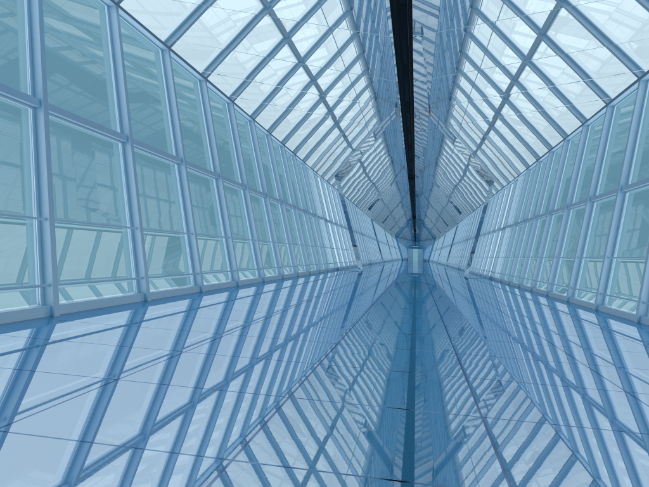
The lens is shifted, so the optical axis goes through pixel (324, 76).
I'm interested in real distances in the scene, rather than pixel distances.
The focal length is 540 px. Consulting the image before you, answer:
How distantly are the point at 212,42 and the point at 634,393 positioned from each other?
7.78 meters

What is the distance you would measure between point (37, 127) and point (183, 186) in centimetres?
400

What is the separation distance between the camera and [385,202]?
33.7m

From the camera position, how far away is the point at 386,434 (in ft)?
7.84

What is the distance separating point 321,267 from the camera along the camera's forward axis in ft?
109

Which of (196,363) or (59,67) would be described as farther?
(59,67)

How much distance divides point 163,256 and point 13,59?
1058 inches

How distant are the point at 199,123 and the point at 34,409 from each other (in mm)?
33431

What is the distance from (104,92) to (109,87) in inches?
22.9

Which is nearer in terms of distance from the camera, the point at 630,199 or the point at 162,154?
the point at 162,154

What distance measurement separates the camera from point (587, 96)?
1185 centimetres

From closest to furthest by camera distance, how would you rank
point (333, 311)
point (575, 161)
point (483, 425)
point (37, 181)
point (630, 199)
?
1. point (483, 425)
2. point (37, 181)
3. point (333, 311)
4. point (575, 161)
5. point (630, 199)

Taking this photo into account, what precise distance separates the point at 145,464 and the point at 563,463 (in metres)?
1.63

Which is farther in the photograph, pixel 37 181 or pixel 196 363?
pixel 37 181

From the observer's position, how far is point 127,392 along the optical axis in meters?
2.83

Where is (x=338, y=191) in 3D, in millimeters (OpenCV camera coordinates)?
(653, 5509, 25721)

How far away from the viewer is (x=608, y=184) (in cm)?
2641

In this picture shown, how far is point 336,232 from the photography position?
82.4 feet

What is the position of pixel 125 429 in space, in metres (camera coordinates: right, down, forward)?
(-0.84, 1.50, 2.27)

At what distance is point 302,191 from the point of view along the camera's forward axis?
21.5 metres

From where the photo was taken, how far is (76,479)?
1775 mm

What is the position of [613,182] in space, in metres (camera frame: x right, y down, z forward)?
(14.31, 5.25, 26.54)

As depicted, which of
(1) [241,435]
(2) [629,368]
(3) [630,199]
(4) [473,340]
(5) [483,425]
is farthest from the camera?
(3) [630,199]
